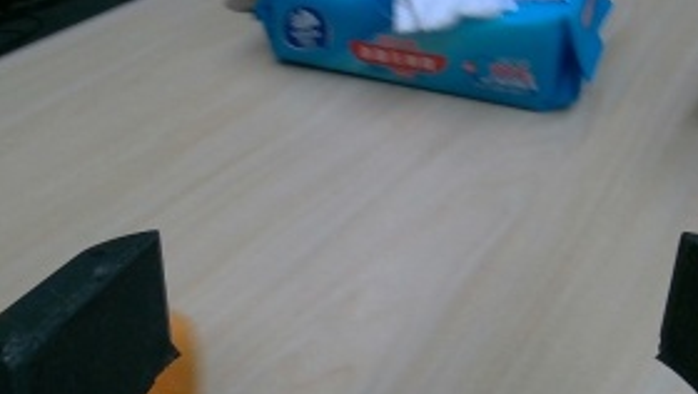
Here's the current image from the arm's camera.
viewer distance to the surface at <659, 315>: 0.218m
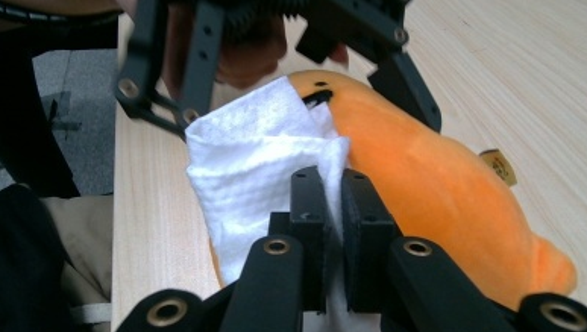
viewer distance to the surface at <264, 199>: 0.095m
